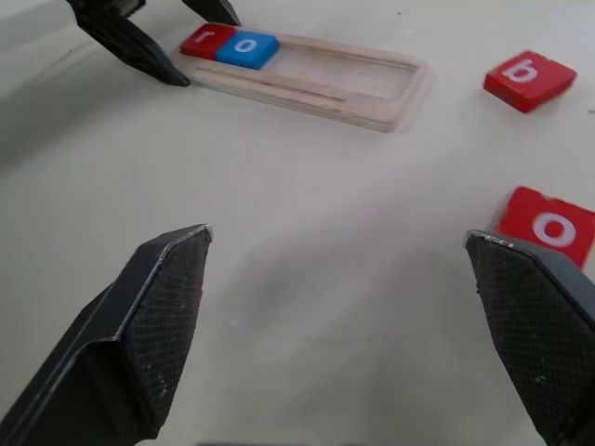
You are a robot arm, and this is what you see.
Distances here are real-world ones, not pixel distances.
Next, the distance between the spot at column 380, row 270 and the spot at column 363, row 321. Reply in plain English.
It's about 0.020 meters.

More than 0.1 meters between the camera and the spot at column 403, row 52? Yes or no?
yes

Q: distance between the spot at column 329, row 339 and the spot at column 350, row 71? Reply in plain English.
My estimate is 0.156 meters.

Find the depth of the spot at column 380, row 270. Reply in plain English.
Roughly 0.138 meters from the viewpoint.

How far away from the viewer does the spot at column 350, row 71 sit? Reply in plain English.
It's roughly 0.213 meters from the lens.

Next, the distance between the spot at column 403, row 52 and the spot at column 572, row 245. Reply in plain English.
It comes to 0.144 meters.

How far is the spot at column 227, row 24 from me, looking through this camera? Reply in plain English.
That's 0.264 meters.

